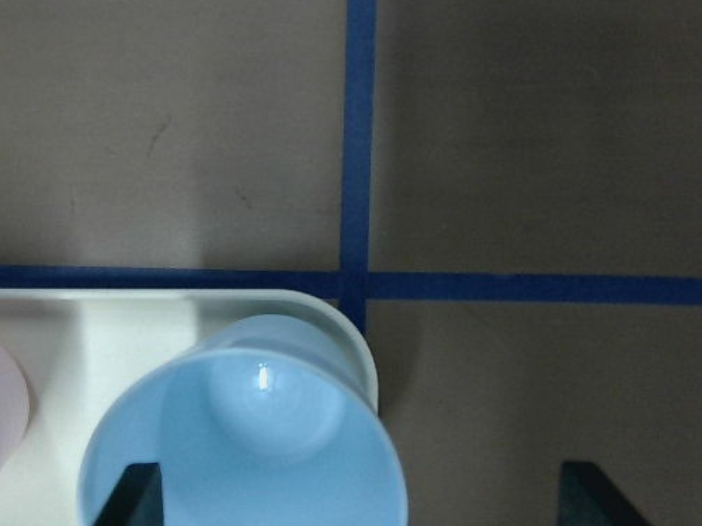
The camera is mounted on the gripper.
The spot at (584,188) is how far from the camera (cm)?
approximately 22.8 centimetres
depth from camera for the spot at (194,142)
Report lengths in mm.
approximately 221 millimetres
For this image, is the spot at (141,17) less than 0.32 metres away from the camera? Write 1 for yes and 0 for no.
1
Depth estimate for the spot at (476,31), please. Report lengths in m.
approximately 0.219 metres
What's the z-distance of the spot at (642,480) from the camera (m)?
approximately 0.244 metres
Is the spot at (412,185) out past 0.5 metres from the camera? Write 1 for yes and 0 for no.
0
